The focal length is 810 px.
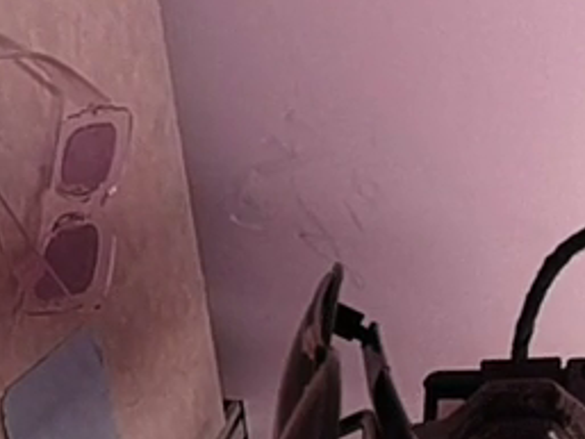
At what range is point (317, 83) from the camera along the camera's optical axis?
82.3cm

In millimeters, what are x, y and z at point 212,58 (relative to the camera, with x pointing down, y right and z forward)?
(-170, -82, 834)

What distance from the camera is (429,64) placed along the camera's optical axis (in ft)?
2.650

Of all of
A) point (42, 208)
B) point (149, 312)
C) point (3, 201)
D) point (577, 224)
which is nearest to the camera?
point (3, 201)

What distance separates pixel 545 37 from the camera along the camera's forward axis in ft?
2.595

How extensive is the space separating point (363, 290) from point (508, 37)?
0.302 metres

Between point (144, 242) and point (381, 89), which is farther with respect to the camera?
point (381, 89)

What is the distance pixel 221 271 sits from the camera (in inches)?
33.46

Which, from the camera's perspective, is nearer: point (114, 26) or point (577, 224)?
point (114, 26)

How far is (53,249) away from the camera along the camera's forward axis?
428mm

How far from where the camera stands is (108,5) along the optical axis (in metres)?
0.600

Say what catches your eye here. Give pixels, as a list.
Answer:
- clear pinkish sunglasses [53,189]

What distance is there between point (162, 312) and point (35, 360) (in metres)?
0.237

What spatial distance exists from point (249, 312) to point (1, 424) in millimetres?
514

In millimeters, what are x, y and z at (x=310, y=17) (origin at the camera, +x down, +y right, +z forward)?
(-210, 21, 819)

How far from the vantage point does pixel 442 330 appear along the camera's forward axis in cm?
82.7

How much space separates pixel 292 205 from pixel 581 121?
31.4 centimetres

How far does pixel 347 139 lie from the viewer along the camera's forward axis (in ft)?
2.704
